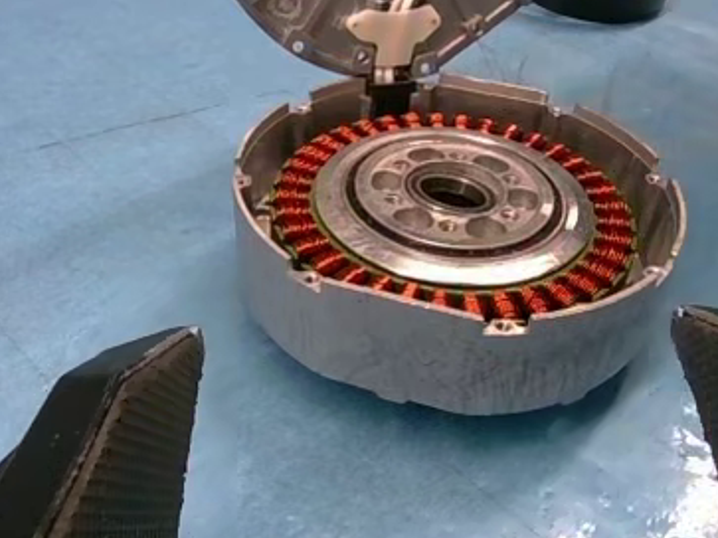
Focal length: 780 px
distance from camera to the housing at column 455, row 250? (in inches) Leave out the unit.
5.7

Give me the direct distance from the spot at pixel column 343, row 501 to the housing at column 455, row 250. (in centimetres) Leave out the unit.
4.9

